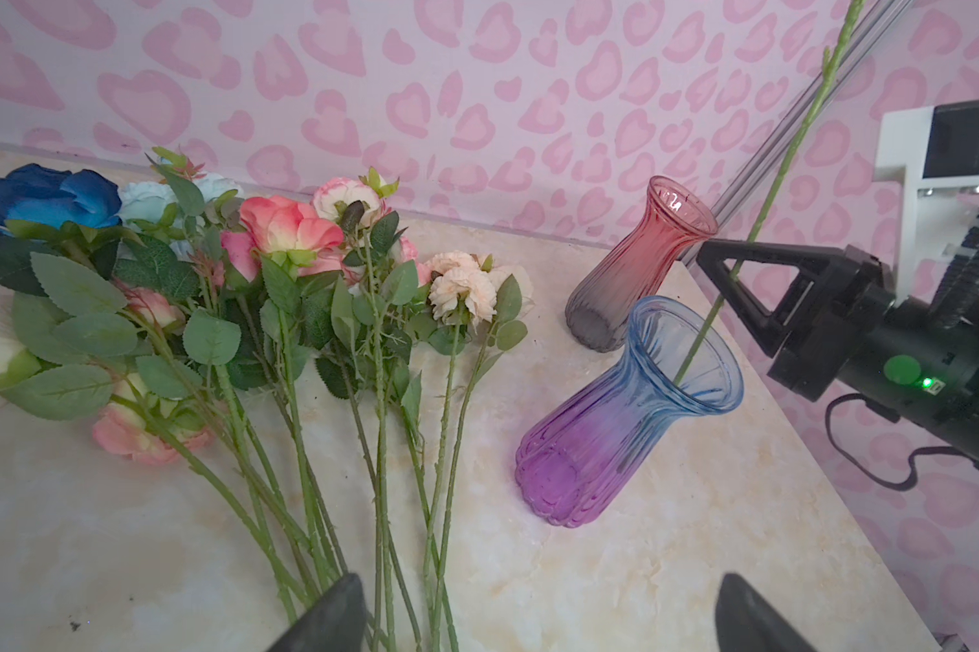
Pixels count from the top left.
(1) If someone accidentally deleted half the image and the pink bloom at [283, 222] vanished, which half went, right or left?
Options: right | left
Solution: left
(2) Where would you grab the pink bloom, its left or right side, to pull it in toward the middle of the image?
Options: right | left
Solution: right
(3) The vase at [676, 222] would vanish from the frame earliest under a pan in which direction, right or left?
Options: left | right
Solution: left
(4) Does the vase appear somewhere other than right of the photo's centre?
Options: no | yes
Solution: no
